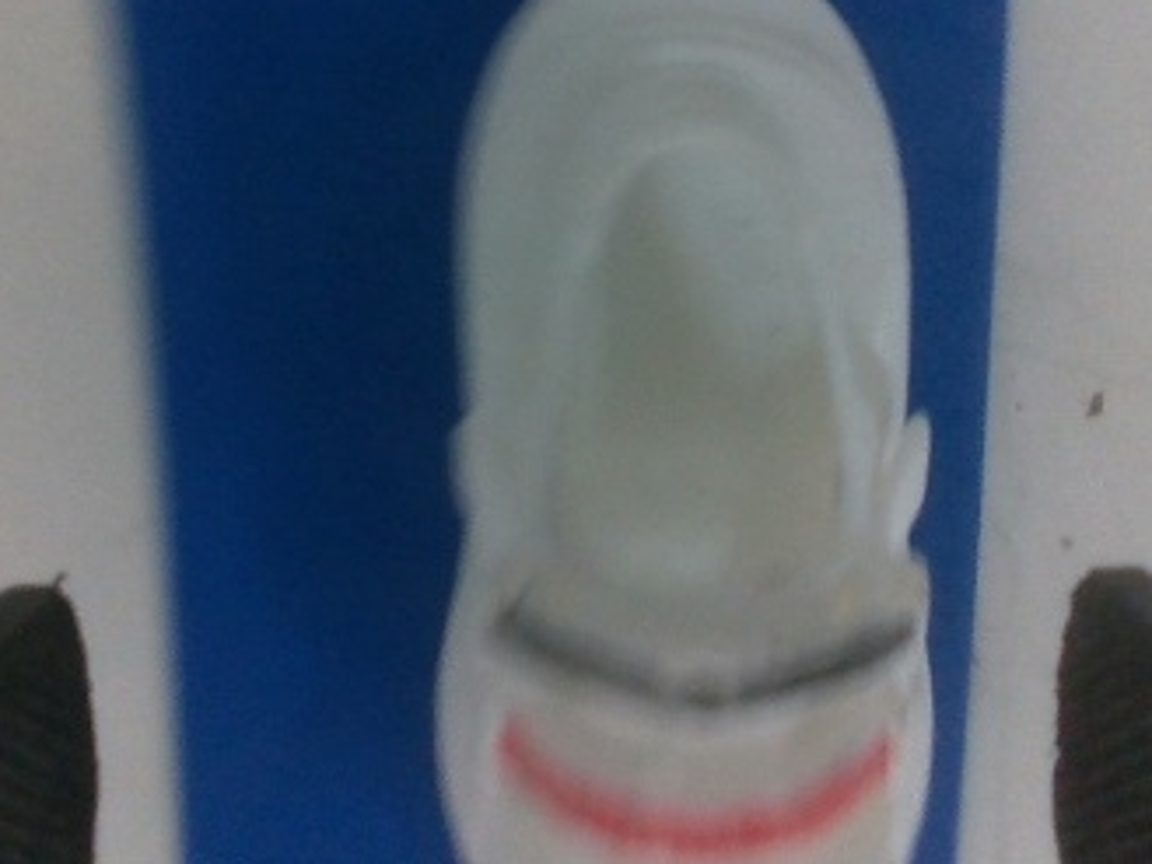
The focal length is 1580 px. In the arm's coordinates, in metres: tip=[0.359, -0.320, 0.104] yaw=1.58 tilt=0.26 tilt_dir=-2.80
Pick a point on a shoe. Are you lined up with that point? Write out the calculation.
Shoe: pixel (695, 341)
Spot straight below the gripper: (610, 518)
Gap right in the picture ≈ 0.009 m
Gap up in the picture ≈ 0.019 m
Picture right, in the arm's axes = (cos(yaw), sin(yaw)) = (cos(1.58), sin(1.58)) = (-0.009, 1.000)
Picture up, in the arm's axes = (-sin(yaw), cos(yaw)) = (-1.000, -0.009)
Move = gap right × picture right + gap up × picture up = 0.009 × (-0.009, 1.000) + 0.019 × (-1.000, -0.009) = (-0.019, 0.009) m
New position = tip + move = (0.359, -0.320) + (-0.019, 0.009) = (0.340, -0.311) m
Distance to move = √((-0.019)² + 0.009²) = 0.021 m
Lined up (within 0.02 m)? 0.021 ≥ 0.02, so no
